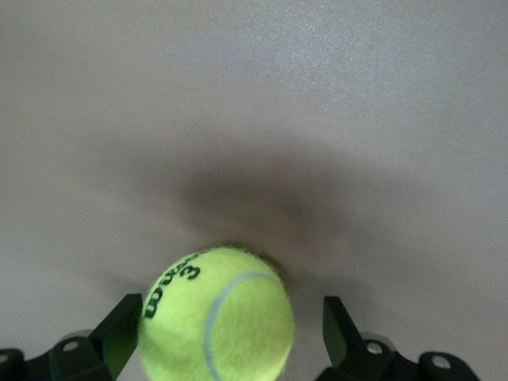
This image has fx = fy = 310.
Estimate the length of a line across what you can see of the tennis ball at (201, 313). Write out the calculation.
Real size ≈ 6.4 cm
Opposite edges: (142, 313), (292, 313)
Size in pixels = 292 - 142 = 150 px
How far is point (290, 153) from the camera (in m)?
0.147
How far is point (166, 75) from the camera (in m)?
0.145
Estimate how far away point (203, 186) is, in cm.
15.6
